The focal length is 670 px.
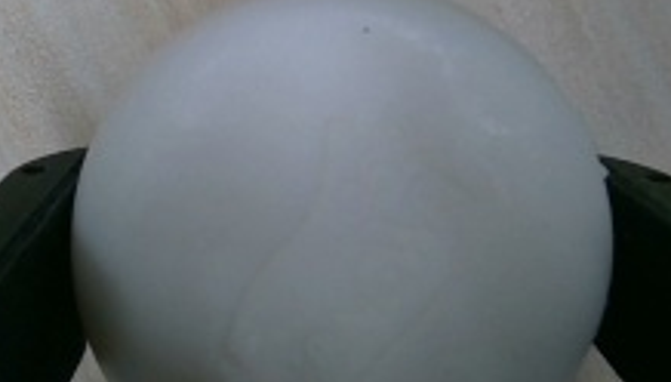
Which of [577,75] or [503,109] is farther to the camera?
[577,75]

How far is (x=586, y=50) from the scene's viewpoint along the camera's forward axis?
11.2 centimetres

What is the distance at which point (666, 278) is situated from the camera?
0.081 m

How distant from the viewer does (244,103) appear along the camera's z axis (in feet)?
0.224

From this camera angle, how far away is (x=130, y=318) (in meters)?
0.073

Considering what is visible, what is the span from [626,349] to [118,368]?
62 mm

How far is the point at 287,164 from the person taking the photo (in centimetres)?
6.8

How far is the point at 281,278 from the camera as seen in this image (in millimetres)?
70

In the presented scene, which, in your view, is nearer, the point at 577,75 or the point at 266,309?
the point at 266,309

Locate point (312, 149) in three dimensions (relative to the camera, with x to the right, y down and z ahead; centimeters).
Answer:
(-0.2, -0.4, 6.8)

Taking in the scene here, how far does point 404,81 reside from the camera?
69 millimetres

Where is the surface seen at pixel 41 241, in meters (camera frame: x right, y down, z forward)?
(-0.033, 0.006, 0.072)

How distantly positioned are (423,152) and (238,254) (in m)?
0.022

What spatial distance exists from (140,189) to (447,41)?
0.036 meters

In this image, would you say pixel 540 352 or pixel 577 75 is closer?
pixel 540 352

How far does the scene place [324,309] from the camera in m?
0.070

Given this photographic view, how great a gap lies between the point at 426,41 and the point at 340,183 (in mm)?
18

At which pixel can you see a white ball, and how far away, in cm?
(340, 244), 6.9 cm
